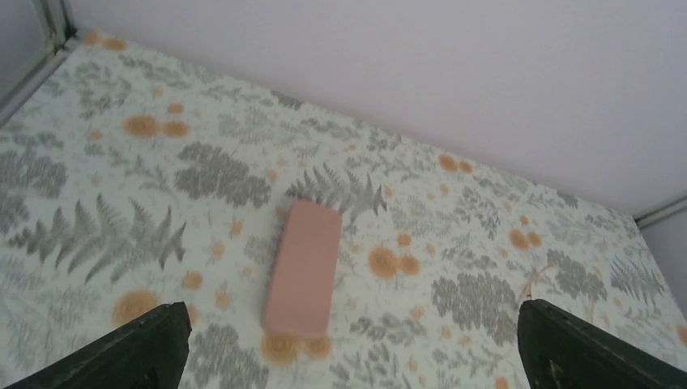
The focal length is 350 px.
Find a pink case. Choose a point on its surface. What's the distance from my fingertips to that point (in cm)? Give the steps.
Where the fingertips would meet: at (351, 320), depth ≈ 9.5 cm
Pink case: at (301, 289), depth ≈ 38.0 cm
Forward = object depth - fingertip depth = 38.0 - 9.5 = 28.5 cm
Right of the fingertips ≈ -4.9 cm
Down from the fingertips ≈ 7.0 cm
Straight-line distance = √(forward² + right² + down²) = √(28.5² + (-4.9)² + 7.0²) = 29.8 cm
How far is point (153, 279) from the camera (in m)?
0.359
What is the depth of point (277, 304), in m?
0.360
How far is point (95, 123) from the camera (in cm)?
42.9
